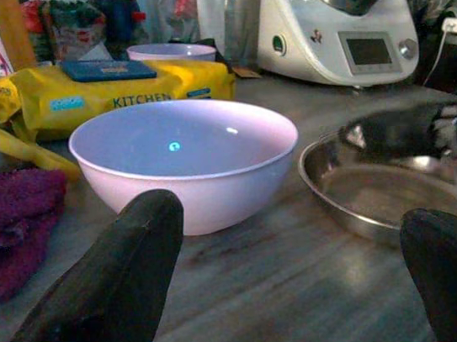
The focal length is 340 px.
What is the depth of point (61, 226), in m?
0.22
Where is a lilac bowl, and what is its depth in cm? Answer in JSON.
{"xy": [183, 155], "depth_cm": 26.3}
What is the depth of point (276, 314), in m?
0.17
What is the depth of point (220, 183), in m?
0.17
